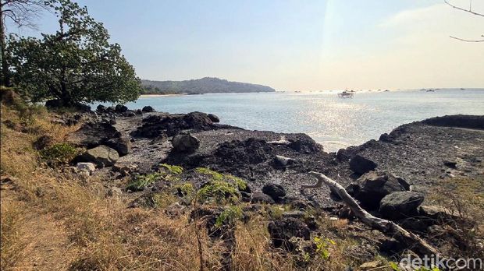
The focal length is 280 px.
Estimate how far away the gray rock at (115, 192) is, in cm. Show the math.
Endpoints: (106, 193), (122, 193)
Actual size ~ 36.1 cm
Size in the image = 122 - 106 = 16 px
Depth = focal length * actual size / size in the image = 280 * 36.1 / 16 = 631.8 cm
